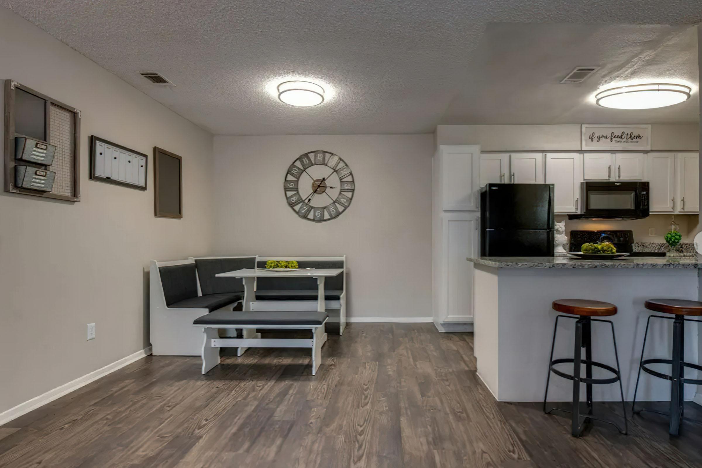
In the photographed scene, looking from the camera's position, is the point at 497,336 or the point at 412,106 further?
the point at 412,106

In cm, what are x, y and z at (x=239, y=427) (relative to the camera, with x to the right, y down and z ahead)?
(-60, 105, 225)

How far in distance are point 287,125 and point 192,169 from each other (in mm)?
1209

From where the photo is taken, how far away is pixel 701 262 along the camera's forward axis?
8.46 ft

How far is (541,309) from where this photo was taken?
2643 millimetres

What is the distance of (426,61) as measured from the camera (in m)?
3.05

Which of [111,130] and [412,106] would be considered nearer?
[111,130]

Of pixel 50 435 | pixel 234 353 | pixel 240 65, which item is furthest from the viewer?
pixel 234 353

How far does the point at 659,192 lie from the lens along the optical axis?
486 cm

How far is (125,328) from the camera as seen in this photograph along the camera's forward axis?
3.43 metres

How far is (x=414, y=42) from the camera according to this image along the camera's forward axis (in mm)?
2756

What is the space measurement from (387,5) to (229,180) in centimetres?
362

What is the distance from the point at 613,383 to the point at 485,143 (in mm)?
3074

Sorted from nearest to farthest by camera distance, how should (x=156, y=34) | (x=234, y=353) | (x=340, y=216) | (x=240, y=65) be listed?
1. (x=156, y=34)
2. (x=240, y=65)
3. (x=234, y=353)
4. (x=340, y=216)

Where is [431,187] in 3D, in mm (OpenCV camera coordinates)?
(1018, -592, 5273)

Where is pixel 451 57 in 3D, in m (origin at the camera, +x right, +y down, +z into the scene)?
(0.72, -1.26, 2.97)

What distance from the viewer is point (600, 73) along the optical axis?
3.39 m

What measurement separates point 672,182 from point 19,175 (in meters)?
6.19

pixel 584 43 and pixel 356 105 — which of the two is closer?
pixel 584 43

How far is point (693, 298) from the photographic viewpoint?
261cm

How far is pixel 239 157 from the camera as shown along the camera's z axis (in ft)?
17.7

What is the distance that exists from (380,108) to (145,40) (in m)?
2.23

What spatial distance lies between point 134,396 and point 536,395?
258 cm
